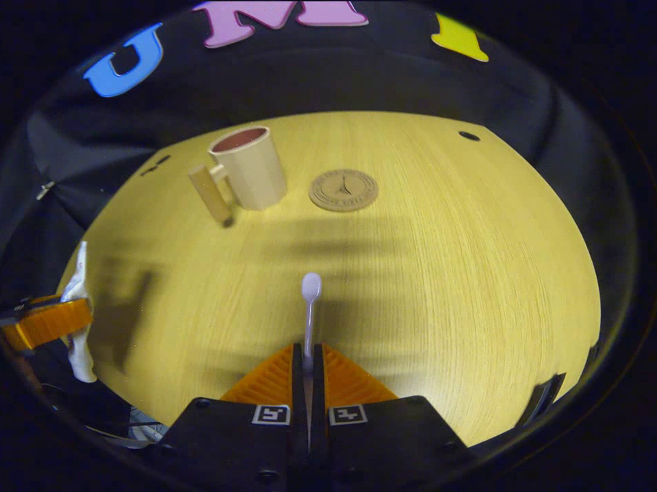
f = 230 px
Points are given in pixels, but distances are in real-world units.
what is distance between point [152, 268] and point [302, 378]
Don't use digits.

Twenty-eight centimetres

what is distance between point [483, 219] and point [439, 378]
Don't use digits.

Twenty-one centimetres

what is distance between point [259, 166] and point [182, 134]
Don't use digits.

Fifty-seven centimetres

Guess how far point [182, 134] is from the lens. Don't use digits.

Fifty-one centimetres

